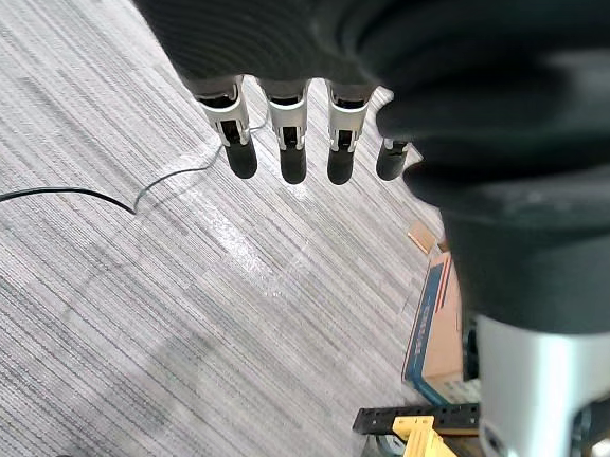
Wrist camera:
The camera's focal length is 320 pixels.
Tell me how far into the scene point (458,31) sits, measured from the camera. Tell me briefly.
0.043 metres, roughly.

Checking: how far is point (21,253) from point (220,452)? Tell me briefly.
Just about 0.434 metres.

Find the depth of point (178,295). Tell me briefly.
Roughly 0.600 metres.

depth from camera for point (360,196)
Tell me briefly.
Approximately 1.057 metres.

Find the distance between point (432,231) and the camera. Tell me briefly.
Maybe 1.198 metres.

